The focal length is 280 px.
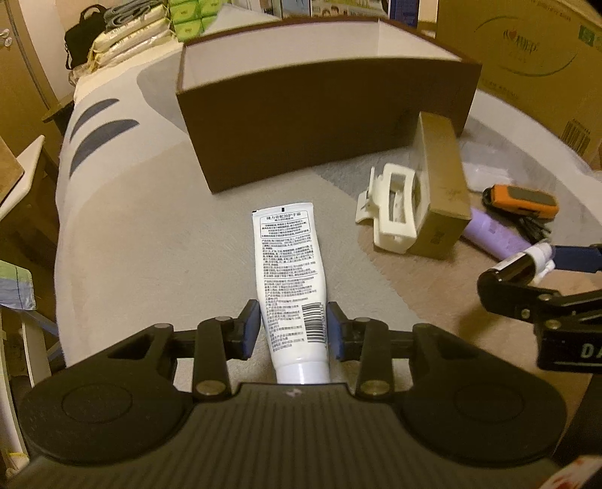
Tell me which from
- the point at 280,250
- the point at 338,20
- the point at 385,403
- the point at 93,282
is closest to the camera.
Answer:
the point at 385,403

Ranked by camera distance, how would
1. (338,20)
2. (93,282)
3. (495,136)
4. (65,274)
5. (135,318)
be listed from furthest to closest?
(338,20), (495,136), (65,274), (93,282), (135,318)

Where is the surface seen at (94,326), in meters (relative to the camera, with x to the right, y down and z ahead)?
(-0.187, 0.082, 0.206)

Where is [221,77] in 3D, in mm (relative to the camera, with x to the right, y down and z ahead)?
(-117, -262, 391)

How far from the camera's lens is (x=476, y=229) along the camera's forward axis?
21.1 cm

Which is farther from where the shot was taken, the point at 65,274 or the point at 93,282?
the point at 65,274

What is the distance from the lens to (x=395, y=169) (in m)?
0.249

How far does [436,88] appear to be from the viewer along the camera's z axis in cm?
24.7

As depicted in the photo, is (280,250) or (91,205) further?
(91,205)

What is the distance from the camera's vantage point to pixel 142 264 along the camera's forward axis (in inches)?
9.41

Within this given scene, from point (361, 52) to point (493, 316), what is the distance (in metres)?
0.467

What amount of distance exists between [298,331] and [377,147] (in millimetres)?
236

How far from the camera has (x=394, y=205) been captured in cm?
23.7

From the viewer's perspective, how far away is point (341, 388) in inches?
2.39

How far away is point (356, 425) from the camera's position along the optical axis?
1.90 inches

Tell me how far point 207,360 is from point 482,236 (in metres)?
0.240

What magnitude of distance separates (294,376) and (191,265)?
14.5 centimetres

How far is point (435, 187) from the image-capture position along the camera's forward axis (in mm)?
190

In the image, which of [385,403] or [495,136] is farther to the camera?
[495,136]

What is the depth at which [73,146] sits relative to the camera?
16.73 inches

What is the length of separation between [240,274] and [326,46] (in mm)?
406

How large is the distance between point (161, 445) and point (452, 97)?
37.0cm

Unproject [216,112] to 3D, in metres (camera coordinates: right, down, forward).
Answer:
(-0.064, -0.106, 0.211)
